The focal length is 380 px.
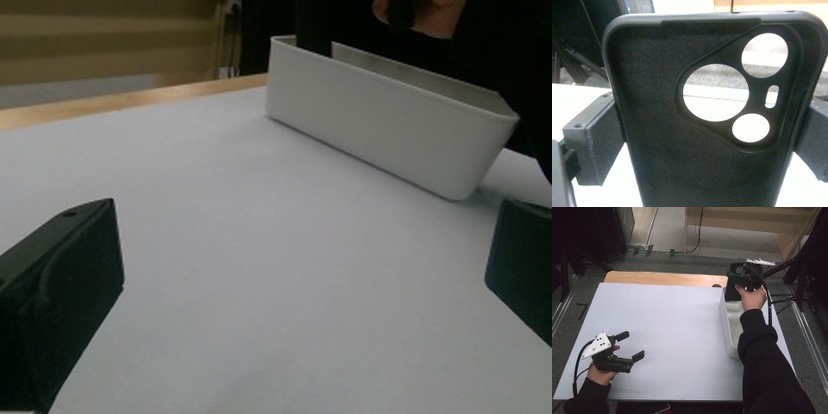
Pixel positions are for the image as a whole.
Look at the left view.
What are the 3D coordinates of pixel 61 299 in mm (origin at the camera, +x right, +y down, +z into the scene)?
(-38, 16, 65)

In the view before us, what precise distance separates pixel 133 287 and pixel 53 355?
6.57 inches

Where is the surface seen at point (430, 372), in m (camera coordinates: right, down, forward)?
(0.086, 0.092, 0.211)

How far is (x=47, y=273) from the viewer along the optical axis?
0.203ft

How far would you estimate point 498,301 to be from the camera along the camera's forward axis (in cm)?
27.1

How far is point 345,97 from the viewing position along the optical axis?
402mm

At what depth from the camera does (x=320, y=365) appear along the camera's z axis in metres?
0.202

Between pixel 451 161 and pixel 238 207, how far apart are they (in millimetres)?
208

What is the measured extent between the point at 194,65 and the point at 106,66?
17.23 inches

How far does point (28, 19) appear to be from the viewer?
1215 millimetres

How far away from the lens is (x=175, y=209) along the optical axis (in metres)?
0.293

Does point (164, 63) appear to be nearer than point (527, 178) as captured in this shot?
No

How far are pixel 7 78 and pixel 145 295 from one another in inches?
56.07

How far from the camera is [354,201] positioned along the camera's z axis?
350 millimetres

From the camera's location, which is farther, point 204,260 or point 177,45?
point 177,45

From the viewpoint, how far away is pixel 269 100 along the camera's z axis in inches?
18.43

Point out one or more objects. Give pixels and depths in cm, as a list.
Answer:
- bin (391,129): 38.6 cm

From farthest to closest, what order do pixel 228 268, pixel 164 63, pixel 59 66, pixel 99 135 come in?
pixel 164 63, pixel 59 66, pixel 99 135, pixel 228 268
